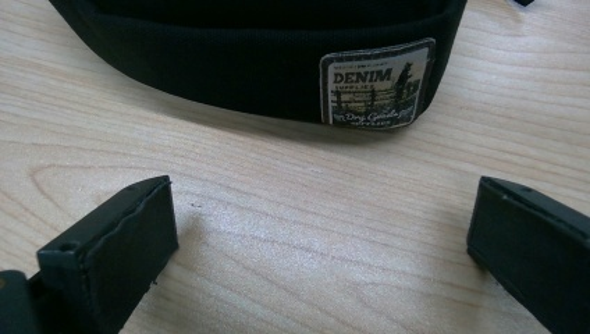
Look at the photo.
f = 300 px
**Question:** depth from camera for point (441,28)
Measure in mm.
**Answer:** around 82 mm

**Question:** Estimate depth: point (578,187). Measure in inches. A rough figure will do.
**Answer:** around 4 in

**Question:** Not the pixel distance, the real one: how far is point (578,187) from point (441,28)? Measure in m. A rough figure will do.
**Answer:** around 0.08 m

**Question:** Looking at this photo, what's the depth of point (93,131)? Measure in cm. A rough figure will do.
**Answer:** around 12 cm

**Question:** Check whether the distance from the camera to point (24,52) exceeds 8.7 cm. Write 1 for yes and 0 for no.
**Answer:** 1

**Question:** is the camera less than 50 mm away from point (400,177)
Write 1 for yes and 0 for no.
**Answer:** 0

